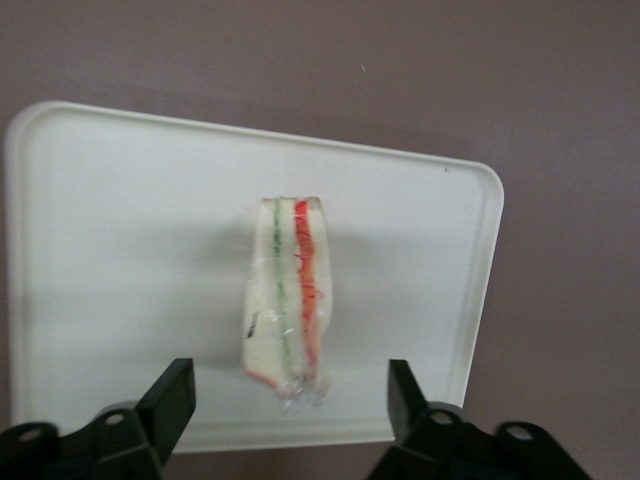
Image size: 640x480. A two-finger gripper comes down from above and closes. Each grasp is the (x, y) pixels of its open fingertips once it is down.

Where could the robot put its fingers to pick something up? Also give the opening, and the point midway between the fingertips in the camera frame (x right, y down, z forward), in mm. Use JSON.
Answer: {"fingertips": [[232, 287], [341, 296]], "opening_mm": 77, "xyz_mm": [-24, 33, 272]}

